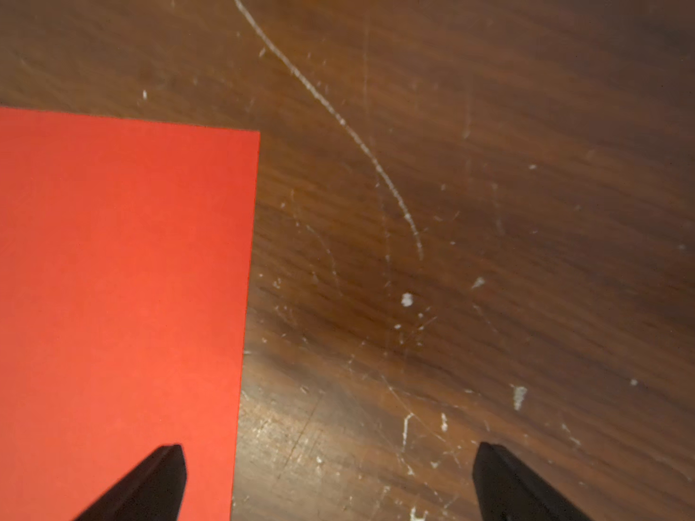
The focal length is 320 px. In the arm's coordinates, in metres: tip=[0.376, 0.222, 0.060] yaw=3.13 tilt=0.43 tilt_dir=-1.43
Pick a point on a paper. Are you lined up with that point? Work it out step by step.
Paper: at (52, 238)
Going straight down, the gripper lands at: (326, 406)
Error right in the image ≈ -0.123 m
Error up in the image ≈ 0.068 m
Image right, in the arm's axes = (cos(yaw), sin(yaw)) = (cos(3.13), sin(3.13)) = (-1.000, 0.012)
Image up, in the arm's axes = (-sin(yaw), cos(yaw)) = (-0.012, -1.000)
Move = error right * image right + error up * image up = -0.123 * (-1.000, 0.012) + 0.068 * (-0.012, -1.000) = (0.122, -0.069) m
Target = tip + move = (0.376, 0.222) + (0.122, -0.069) = (0.498, 0.153) m
Length of the move = sqrt(0.122^2 + (-0.069)^2) = 0.140 m
Lined up (within 0.02 m)? 0.140 >= 0.02, so no
